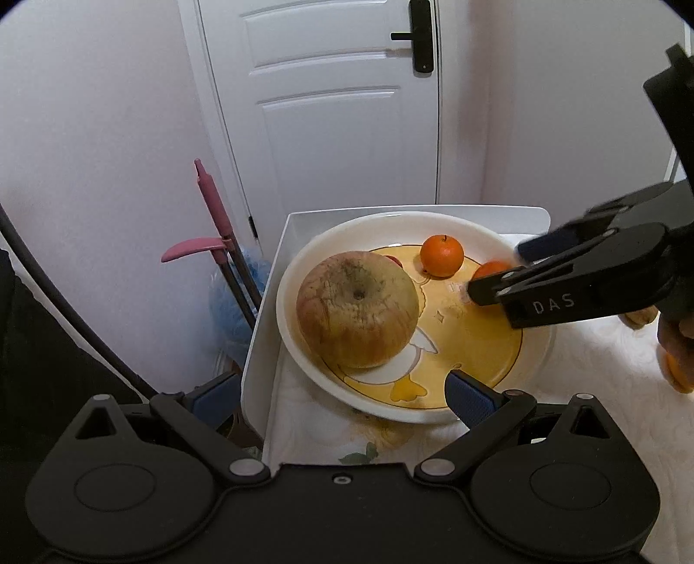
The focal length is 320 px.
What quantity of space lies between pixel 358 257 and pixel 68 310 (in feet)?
1.084

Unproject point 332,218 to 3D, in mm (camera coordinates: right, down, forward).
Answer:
(-11, -77, 298)

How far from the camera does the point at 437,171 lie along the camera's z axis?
3.672ft

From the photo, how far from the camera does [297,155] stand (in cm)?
109.2

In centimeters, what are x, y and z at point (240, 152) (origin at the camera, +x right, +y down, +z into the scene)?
(-38.4, -54.9, 107.2)

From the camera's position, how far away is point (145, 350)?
676mm

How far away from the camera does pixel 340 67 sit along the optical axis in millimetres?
857

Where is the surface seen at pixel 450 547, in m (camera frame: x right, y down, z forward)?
(0.017, 0.040, 0.039)

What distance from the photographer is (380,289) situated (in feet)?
0.585

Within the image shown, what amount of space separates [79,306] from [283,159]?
87.5 centimetres

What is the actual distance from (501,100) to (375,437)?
1088 mm

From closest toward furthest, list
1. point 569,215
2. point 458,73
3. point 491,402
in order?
point 491,402, point 569,215, point 458,73

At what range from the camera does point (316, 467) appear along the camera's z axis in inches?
2.42

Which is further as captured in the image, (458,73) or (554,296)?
(458,73)

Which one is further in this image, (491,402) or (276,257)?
(276,257)

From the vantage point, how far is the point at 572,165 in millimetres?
547

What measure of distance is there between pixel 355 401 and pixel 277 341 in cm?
7.9

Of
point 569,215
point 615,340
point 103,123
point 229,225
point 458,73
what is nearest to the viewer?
point 615,340

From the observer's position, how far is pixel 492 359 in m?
0.203

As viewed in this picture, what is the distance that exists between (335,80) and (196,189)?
0.584m

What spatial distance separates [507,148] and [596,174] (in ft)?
1.525

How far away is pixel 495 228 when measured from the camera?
0.298 metres

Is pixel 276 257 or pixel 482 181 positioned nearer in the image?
pixel 276 257
